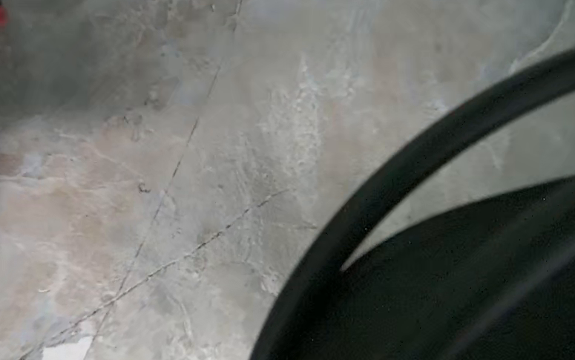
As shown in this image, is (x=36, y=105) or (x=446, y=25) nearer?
(x=36, y=105)

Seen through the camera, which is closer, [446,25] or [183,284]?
[183,284]

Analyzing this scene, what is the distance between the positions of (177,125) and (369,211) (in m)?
0.126

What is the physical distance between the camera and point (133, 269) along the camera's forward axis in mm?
187

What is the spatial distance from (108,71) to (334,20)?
0.092m

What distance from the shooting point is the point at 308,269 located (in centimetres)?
8.3

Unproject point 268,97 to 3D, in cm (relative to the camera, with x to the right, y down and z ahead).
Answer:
(-0.9, -3.0, 20.1)

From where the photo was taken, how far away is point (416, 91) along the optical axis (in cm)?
21.8

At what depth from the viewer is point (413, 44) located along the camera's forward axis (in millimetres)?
218

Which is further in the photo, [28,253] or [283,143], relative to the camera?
[283,143]

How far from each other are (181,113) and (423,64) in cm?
10.4

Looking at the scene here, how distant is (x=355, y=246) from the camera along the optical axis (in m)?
0.082

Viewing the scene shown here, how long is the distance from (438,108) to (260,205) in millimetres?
86

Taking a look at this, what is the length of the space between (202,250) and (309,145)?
2.30 inches

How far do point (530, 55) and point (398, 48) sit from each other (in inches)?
2.47

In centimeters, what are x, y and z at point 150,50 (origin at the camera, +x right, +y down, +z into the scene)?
(-5.3, -4.6, 18.9)

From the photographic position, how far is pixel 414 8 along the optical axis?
8.60 inches

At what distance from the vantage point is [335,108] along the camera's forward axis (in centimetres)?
20.9

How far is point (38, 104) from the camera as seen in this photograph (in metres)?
0.178

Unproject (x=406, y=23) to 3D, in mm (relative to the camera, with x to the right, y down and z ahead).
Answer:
(49, -60, 217)

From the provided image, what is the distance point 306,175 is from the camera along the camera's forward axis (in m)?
0.205
